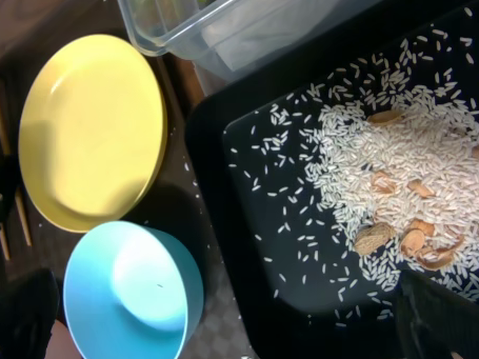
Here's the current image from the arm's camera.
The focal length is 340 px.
Prompt: What's the approach distance from the fingertips to the yellow plate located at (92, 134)? Spell it out.
Response: twenty-five centimetres

Prompt: how far left or right do the fingers have to go to be in line with the yellow plate
Spell it out.
Response: left thirteen centimetres

Prompt: gripper to the light blue bowl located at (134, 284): go left or go right?
Response: left

Prompt: What is the depth gap between the gripper fingertips and the light blue bowl, along the approach direction only? Spell it out.
Response: sixteen centimetres

